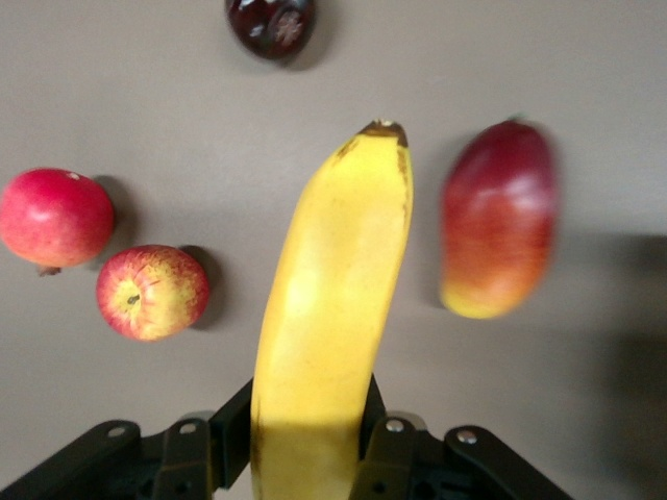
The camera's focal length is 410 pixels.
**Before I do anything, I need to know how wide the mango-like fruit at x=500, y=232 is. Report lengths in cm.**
6.4 centimeters

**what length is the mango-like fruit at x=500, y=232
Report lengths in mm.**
115 millimeters

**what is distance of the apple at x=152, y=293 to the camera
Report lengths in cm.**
28.2 centimeters

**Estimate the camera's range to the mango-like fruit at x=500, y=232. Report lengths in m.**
0.226 meters

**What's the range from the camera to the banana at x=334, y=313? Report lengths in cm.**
11.5 centimeters

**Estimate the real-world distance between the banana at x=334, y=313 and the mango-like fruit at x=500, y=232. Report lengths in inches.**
5.8 inches

